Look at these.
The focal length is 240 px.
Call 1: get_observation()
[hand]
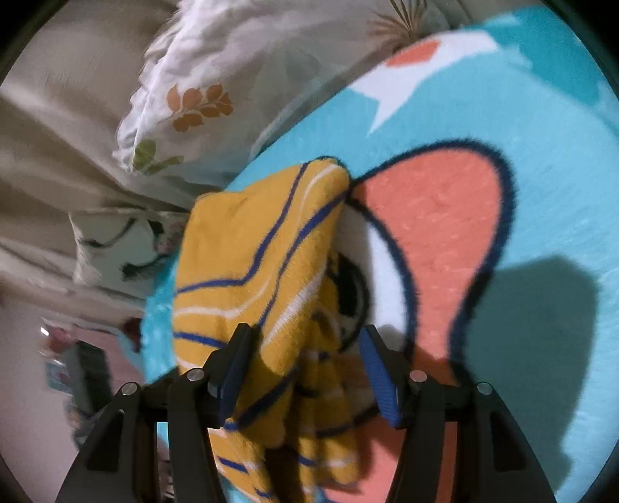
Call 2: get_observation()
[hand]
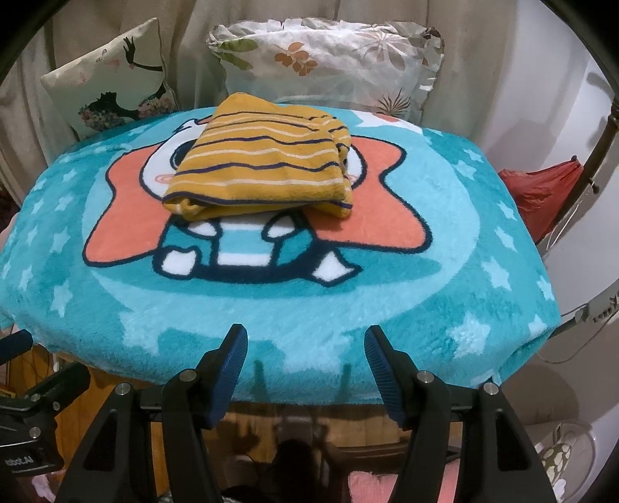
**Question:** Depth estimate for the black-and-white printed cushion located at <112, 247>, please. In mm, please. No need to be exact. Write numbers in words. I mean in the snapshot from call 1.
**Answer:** Three hundred sixty-two millimetres

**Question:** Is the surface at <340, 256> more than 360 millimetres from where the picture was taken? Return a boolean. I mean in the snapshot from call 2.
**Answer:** False

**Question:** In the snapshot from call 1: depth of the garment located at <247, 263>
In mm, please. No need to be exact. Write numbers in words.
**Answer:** One hundred fifty millimetres

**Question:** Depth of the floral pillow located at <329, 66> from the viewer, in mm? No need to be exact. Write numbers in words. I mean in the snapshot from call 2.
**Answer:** Three hundred forty millimetres

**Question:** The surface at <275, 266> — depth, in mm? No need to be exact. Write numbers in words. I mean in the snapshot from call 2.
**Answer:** Two hundred twenty-one millimetres

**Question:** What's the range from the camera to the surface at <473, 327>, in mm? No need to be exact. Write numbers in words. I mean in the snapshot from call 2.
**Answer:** One hundred ninety-eight millimetres

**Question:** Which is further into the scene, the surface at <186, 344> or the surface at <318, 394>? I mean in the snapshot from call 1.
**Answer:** The surface at <186, 344>

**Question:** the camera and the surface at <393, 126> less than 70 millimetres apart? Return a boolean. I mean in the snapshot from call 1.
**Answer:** False

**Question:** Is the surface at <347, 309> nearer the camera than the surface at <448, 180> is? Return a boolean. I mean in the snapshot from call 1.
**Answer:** False

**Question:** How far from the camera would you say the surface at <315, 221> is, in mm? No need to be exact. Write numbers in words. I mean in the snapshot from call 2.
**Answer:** Two hundred fifty-four millimetres

